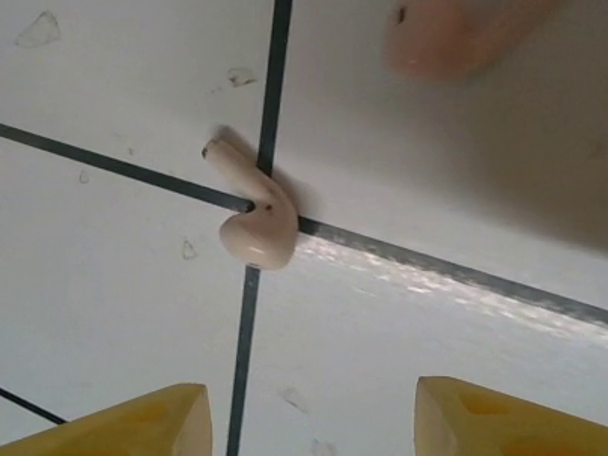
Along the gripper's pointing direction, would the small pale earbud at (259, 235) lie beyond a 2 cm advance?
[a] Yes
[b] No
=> a
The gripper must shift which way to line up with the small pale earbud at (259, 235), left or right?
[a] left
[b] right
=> a
